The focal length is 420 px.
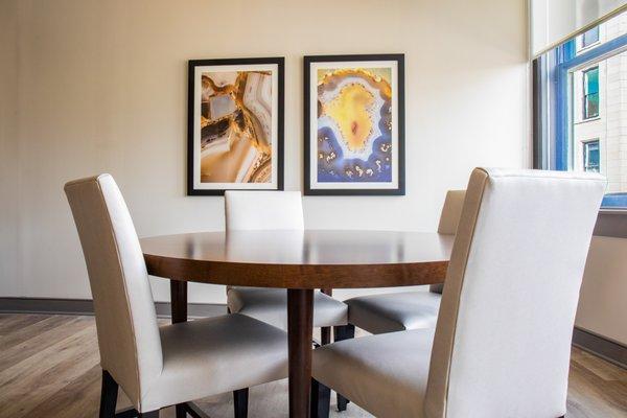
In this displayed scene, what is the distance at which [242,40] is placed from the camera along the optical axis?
3113 millimetres

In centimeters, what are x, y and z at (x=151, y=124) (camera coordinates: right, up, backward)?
(-123, 64, -316)

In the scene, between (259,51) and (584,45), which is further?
(259,51)

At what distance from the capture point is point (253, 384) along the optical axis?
1.11 metres

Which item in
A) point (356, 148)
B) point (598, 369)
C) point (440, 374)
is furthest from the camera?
point (356, 148)

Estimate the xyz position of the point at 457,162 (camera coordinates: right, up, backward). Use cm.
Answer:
(103, 33, -300)

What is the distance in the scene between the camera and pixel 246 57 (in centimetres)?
310

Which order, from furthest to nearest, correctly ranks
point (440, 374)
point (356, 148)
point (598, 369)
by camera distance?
point (356, 148)
point (598, 369)
point (440, 374)

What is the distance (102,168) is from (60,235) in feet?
2.01

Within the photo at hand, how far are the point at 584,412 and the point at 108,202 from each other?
1950 mm

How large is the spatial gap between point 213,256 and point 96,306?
16.6 inches

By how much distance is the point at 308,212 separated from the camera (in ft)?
10.1

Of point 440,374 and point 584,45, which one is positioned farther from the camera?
point 584,45

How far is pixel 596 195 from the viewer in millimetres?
823

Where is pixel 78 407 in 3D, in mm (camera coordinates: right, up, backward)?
(-989, -835, -1762)

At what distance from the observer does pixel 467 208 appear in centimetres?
71

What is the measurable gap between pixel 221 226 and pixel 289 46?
1422 millimetres

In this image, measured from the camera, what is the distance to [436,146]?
301 cm

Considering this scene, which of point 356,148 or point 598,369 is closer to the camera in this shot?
point 598,369

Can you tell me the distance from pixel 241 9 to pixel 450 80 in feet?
5.33

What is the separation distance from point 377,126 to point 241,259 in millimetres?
2258

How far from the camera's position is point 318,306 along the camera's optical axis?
5.51 ft

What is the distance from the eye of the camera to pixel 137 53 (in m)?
3.18
